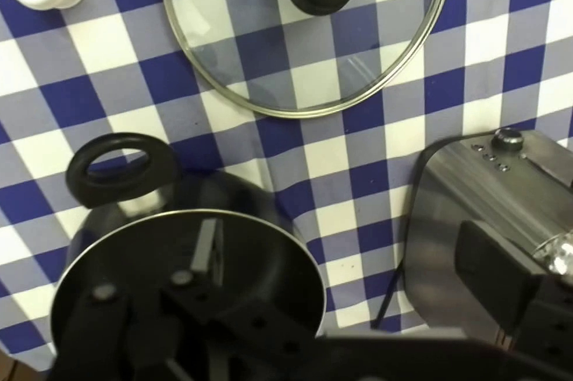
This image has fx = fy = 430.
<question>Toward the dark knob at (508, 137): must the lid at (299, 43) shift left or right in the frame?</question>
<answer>Right</answer>
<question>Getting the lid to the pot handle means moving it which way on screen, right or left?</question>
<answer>Left</answer>
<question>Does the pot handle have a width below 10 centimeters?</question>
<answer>Yep</answer>
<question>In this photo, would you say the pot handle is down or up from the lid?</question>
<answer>Down</answer>
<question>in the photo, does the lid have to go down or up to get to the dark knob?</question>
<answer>Down</answer>
